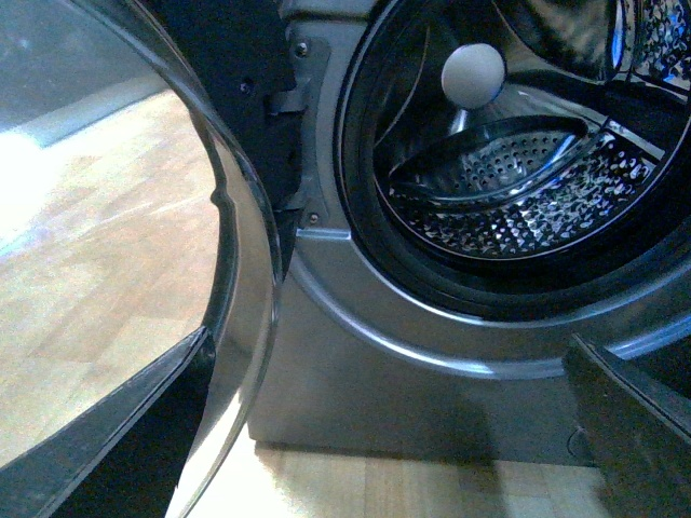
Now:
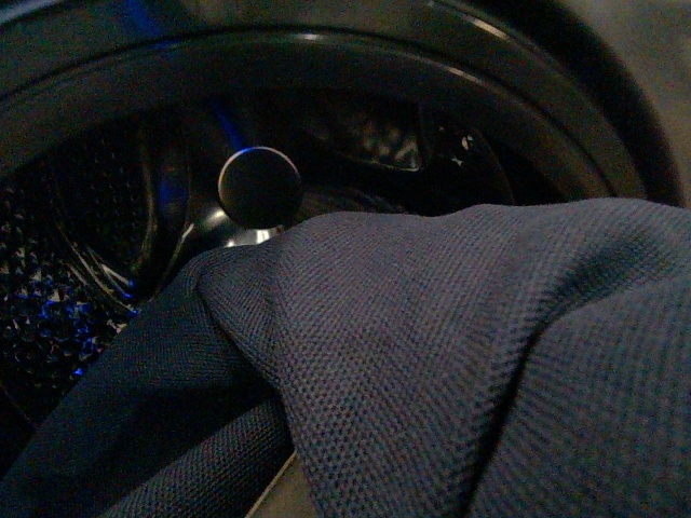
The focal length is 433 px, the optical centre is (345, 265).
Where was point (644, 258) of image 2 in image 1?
out of view
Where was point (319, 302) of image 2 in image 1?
out of view
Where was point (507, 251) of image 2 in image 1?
out of view
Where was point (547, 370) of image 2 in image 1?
out of view
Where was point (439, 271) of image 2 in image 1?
out of view
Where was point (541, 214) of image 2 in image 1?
out of view
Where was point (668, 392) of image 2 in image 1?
out of view
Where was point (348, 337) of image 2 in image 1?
out of view
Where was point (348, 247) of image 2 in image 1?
out of view
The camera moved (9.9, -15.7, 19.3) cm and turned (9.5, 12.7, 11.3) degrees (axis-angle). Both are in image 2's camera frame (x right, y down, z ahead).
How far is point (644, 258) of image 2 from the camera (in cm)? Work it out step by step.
In image 1: out of view, so can't triangulate
Depth by eye ~ 6.2 cm
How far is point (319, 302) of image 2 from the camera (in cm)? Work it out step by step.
In image 1: out of view, so can't triangulate
Depth by eye ~ 6.5 cm
